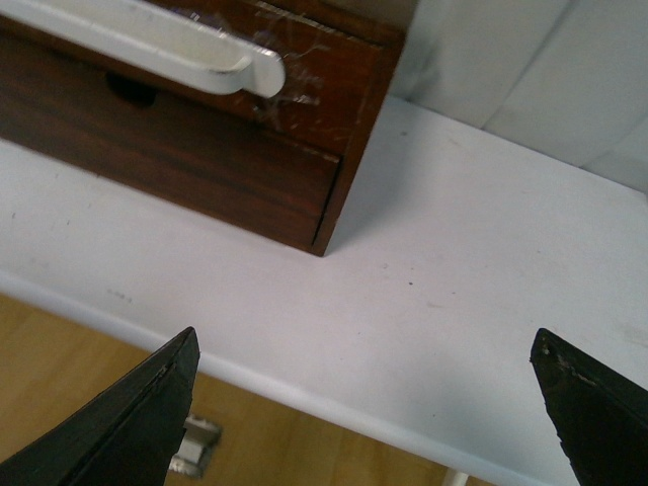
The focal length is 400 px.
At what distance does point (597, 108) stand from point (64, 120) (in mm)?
600

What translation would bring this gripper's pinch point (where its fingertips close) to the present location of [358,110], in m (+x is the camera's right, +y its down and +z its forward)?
(0.014, -0.109, 0.155)

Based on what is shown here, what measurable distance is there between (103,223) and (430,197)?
34.2 cm

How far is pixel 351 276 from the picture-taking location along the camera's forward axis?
0.370 metres

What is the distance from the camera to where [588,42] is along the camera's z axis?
46.1 centimetres

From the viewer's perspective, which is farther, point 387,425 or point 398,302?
point 398,302

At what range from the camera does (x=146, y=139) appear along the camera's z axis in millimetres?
316

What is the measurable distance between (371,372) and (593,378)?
24.7 centimetres

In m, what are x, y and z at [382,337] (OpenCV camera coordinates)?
(0.048, 0.075, 0.338)

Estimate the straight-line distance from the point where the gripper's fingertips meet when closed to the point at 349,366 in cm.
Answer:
22.5

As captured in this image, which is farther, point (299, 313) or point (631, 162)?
point (631, 162)

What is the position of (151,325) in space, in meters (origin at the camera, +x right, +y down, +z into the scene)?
(-0.128, 0.058, 0.297)

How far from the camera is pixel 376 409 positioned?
297 millimetres

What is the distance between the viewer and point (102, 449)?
6.4 cm

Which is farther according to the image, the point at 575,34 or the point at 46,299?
the point at 575,34

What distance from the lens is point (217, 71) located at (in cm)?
22.8

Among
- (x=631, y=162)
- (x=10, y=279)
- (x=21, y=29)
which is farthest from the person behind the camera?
(x=631, y=162)

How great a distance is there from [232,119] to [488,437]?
302 millimetres

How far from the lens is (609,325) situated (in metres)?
0.412

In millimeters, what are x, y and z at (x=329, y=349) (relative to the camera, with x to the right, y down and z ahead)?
(4, 81, 319)

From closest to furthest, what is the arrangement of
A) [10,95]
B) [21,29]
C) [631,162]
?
[21,29]
[10,95]
[631,162]

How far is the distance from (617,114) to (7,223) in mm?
676

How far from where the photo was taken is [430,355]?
33.8 cm

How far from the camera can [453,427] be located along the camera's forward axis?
302mm

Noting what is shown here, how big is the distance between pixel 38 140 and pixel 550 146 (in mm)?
626

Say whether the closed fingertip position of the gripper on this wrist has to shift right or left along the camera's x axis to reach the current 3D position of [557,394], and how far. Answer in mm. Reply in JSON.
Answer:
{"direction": "right", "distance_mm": 44}

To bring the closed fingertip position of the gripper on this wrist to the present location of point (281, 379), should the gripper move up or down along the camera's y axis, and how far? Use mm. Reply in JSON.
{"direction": "down", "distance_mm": 74}
